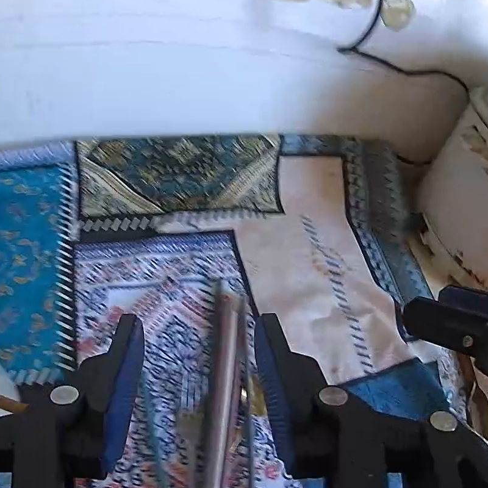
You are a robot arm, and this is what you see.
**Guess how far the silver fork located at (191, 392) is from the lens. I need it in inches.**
11.7

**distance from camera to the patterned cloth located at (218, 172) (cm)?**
44.9

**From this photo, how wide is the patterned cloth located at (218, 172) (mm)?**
84

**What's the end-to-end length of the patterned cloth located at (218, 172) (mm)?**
241

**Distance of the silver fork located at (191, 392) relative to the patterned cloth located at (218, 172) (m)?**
0.259

